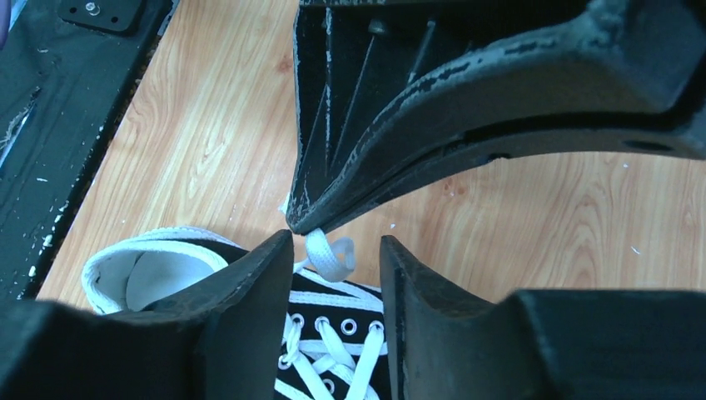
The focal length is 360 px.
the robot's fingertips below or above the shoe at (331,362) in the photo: above
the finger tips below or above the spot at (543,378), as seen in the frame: above
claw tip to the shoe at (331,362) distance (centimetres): 8.7
